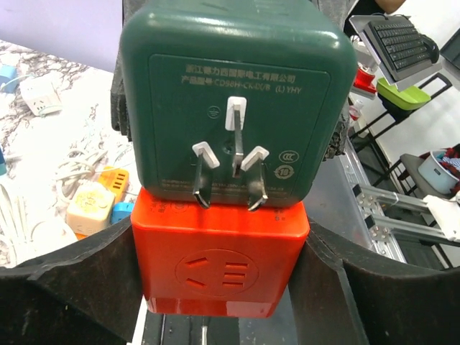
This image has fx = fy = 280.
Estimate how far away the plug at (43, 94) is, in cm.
56.0
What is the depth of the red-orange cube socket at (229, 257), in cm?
9.6
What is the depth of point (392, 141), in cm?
272.7
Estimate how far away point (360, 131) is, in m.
2.79
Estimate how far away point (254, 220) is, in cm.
9.1
